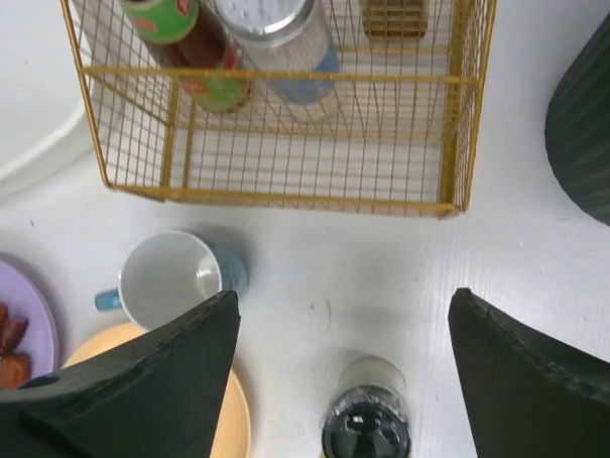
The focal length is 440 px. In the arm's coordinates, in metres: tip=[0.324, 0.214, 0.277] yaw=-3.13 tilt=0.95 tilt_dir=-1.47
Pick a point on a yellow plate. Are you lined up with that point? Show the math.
Yellow plate: pixel (232, 441)
Where the gripper would land if lowered vertically: (378, 282)
Offset right in the image ~ -0.138 m
Offset up in the image ~ -0.150 m
Image right, in the arm's axes = (cos(yaw), sin(yaw)) = (cos(-3.13), sin(-3.13)) = (-1.000, -0.012)
Image up, in the arm's axes = (-sin(yaw), cos(yaw)) = (0.012, -1.000)
Move = offset right * image right + offset up * image up = -0.138 * (-1.000, -0.012) + (-0.150) * (0.012, -1.000) = (0.136, 0.152) m
New position = tip + move = (0.324, 0.214) + (0.136, 0.152) = (0.460, 0.366) m
Distance to move = sqrt(0.136**2 + 0.152**2) = 0.204 m
Lined up (within 0.02 m)? 0.204 >= 0.02, so no
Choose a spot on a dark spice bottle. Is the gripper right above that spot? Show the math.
Dark spice bottle: pixel (178, 29)
Where the gripper would land if lowered vertically: (378, 282)
Offset right in the image ~ -0.110 m
Offset up in the image ~ 0.152 m
Image right, in the arm's axes = (cos(yaw), sin(yaw)) = (cos(-3.13), sin(-3.13)) = (-1.000, -0.012)
Image up, in the arm's axes = (-sin(yaw), cos(yaw)) = (0.012, -1.000)
Move = offset right * image right + offset up * image up = -0.110 * (-1.000, -0.012) + 0.152 * (0.012, -1.000) = (0.112, -0.151) m
New position = tip + move = (0.324, 0.214) + (0.112, -0.151) = (0.436, 0.063) m
Distance to move = sqrt(0.112**2 + (-0.151)**2) = 0.188 m
Lined up (within 0.02 m)? 0.188 >= 0.02, so no
